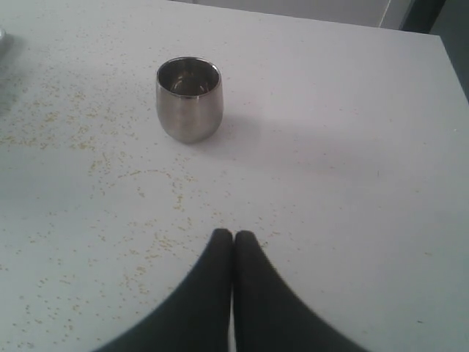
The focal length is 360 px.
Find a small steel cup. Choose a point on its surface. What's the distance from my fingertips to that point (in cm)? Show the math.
Where the fingertips would meet: at (231, 256), depth ≈ 12.0 cm
Small steel cup: at (181, 102), depth ≈ 35.8 cm
Ahead = object depth − fingertip depth = 35.8 − 12.0 = 23.8 cm
Right of the fingertips ≈ -5.1 cm
Down from the fingertips ≈ -8.9 cm
Distance = √(ahead² + right² + down²) = √(23.8² + (-5.1)² + (-8.9)²) = 25.9 cm
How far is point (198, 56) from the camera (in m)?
0.523
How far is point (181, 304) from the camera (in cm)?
7.4
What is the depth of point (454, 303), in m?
0.314
